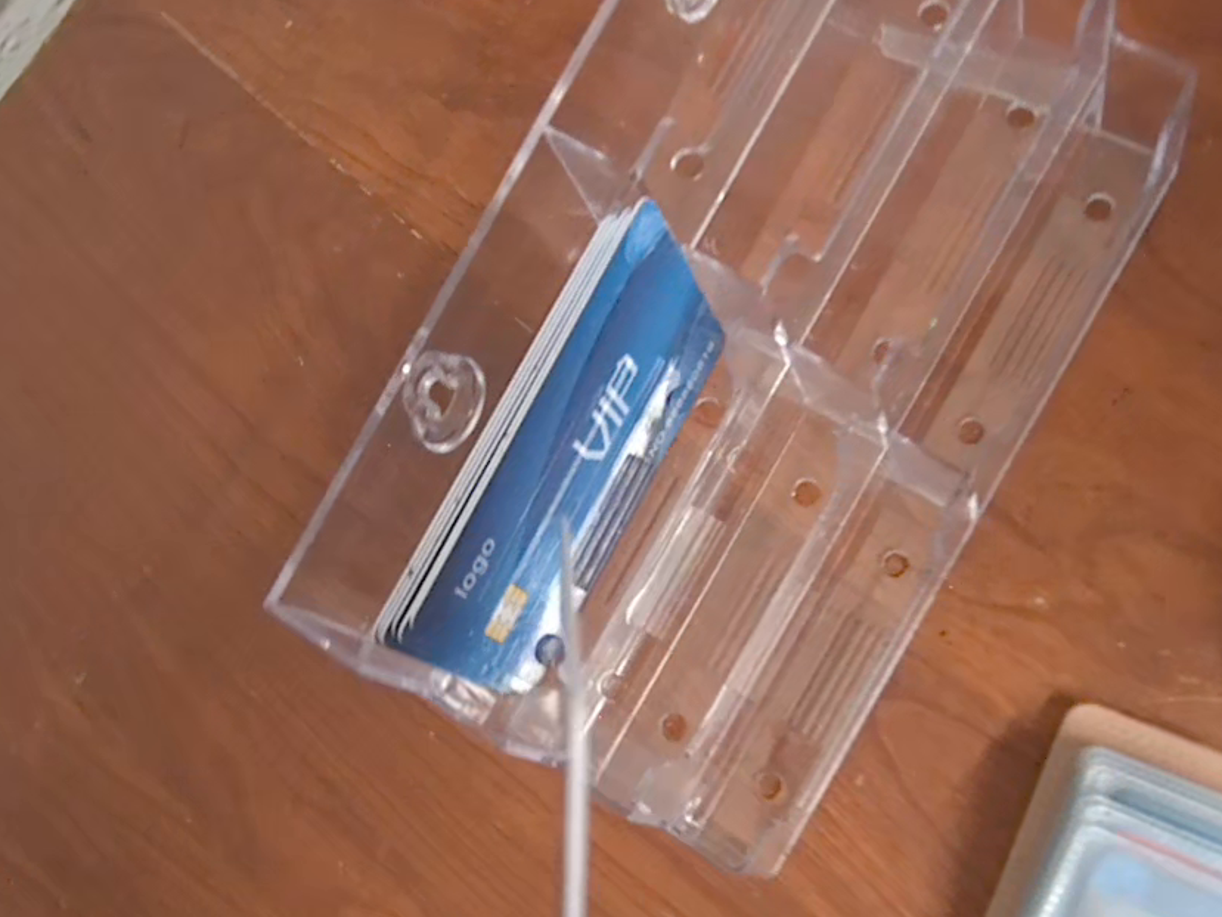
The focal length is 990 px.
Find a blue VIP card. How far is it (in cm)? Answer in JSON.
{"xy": [630, 340], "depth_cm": 20.7}
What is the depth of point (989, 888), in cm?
24.3
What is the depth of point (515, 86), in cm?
31.2
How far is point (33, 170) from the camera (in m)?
0.36
